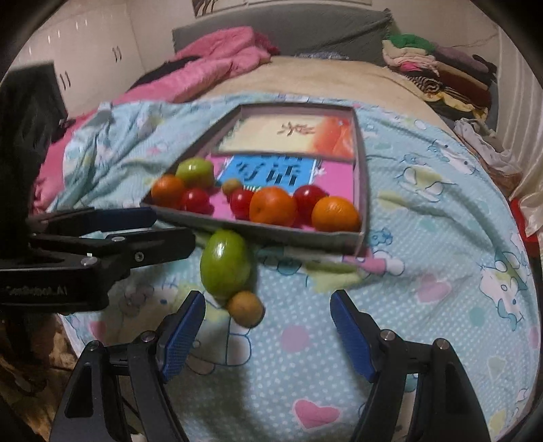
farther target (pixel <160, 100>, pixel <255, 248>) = pixel <160, 100>
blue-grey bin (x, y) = Not in view.
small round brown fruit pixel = <245, 308>
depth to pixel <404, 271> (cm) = 14
